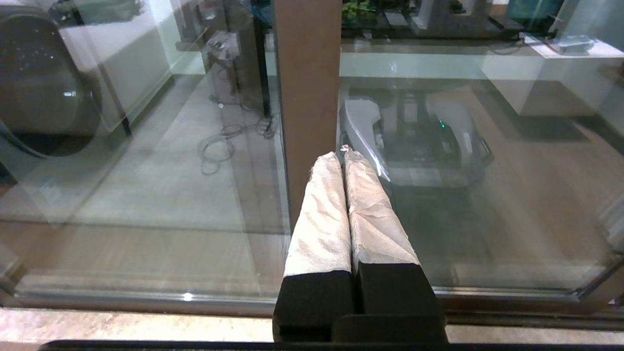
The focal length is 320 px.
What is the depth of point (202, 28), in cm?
42.4
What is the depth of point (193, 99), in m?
0.50
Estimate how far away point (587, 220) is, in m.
0.71
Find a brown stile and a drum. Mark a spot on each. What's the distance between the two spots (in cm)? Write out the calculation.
Brown stile: at (307, 88), depth ≈ 45.2 cm
Drum: at (39, 93), depth ≈ 50.4 cm
Difference in the image plane ≈ 43.4 cm
Depth difference = 50.4 − 45.2 = 5.2 cm
Total distance = √(difference in the image plane² + depth difference²) = √(43.4² + 5.2²) = 43.7 cm
